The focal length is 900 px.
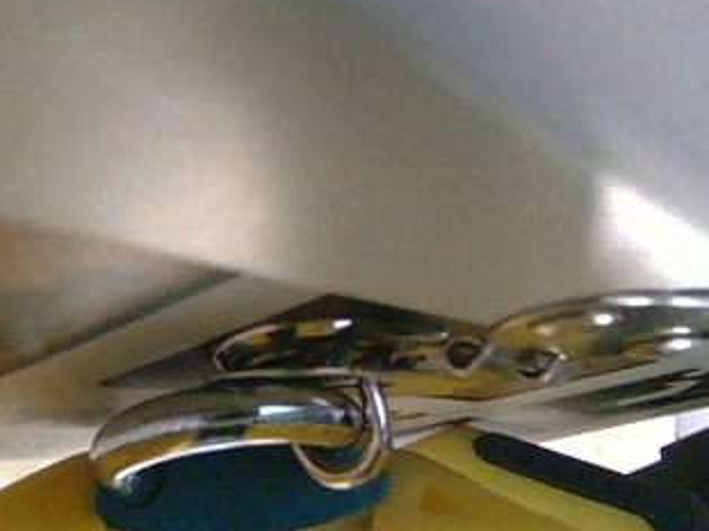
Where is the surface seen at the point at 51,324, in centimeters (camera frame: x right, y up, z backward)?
(-2.2, -0.4, -6.4)

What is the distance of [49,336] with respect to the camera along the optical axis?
0.07 metres

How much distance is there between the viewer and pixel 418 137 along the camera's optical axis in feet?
0.17

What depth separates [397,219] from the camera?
58mm

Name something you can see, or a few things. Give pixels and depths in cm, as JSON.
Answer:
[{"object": "padlock", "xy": [240, 502], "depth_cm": 8.0}, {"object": "shackle", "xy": [231, 415], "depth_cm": 7.5}]

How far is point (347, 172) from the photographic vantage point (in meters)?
0.05

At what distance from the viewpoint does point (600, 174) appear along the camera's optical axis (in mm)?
60

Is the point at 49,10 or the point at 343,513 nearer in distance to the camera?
the point at 49,10

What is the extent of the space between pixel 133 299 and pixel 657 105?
3.8 centimetres

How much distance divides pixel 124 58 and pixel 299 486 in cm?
5.2

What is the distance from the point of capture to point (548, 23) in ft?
0.17

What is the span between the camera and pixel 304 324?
0.07m

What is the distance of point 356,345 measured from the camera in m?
0.08

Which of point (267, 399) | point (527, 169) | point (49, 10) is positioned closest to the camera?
point (49, 10)

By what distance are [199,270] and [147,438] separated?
0.02 metres

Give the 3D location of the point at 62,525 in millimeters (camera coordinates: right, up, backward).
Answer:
(-25, -22, -75)

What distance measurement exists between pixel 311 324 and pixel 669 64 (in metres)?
0.03

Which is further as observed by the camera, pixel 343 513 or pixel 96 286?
pixel 343 513
